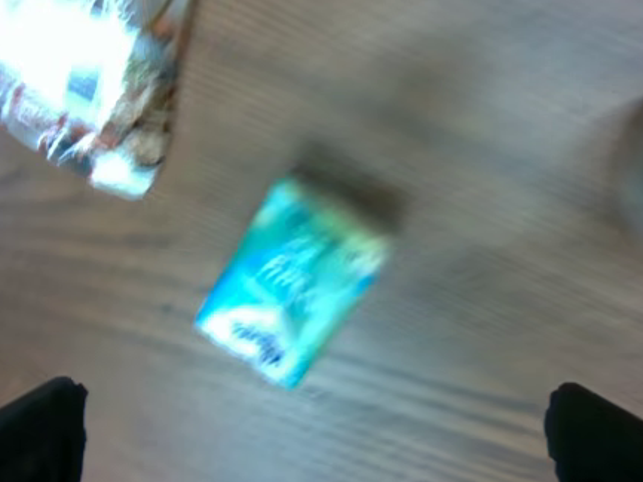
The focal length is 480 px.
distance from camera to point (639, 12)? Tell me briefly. About 16.0 cm from the camera.
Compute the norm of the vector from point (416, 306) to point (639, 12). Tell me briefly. ~13.4 cm
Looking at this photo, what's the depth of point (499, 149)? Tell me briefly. Roughly 18.2 cm from the viewpoint.
